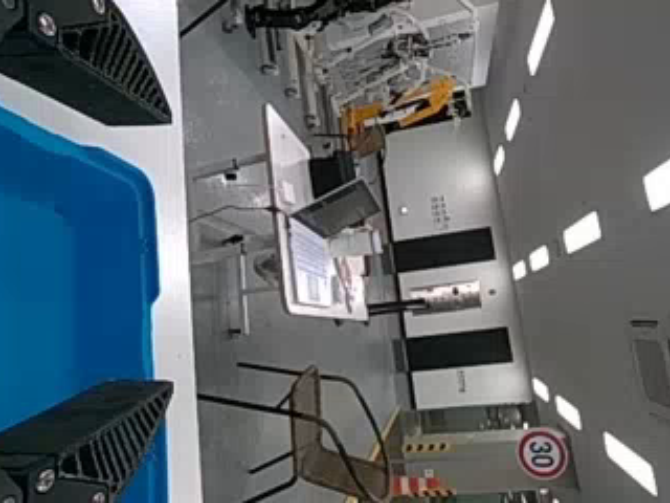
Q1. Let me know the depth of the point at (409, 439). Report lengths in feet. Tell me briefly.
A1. Looks like 26.0 feet.

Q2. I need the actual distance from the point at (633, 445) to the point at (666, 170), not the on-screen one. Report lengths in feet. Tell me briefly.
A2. Just about 9.7 feet.

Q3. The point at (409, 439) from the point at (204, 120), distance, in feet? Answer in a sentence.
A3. They're about 23.1 feet apart.

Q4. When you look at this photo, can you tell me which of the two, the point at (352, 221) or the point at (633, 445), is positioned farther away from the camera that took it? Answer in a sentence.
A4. The point at (633, 445) is farther.

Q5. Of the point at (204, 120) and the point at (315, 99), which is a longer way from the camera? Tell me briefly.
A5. Probably the point at (315, 99).

